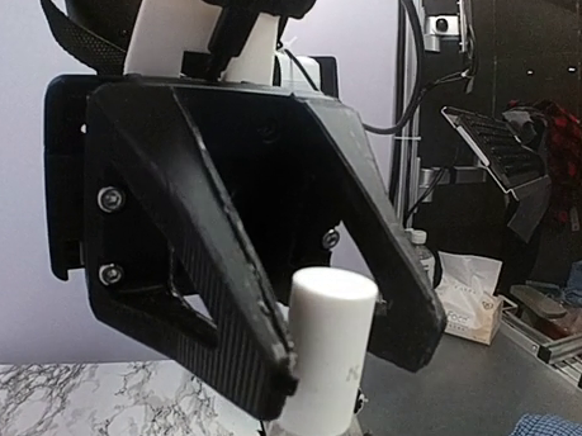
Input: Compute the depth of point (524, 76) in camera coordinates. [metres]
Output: About 2.380 m.
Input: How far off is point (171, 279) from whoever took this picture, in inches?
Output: Depth: 4.6 in.
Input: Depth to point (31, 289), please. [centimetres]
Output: Somewhere near 65.4 cm.
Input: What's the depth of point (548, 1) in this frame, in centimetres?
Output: Around 233.8 cm.
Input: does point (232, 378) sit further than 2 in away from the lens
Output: Yes.
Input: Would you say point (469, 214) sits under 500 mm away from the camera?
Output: No.
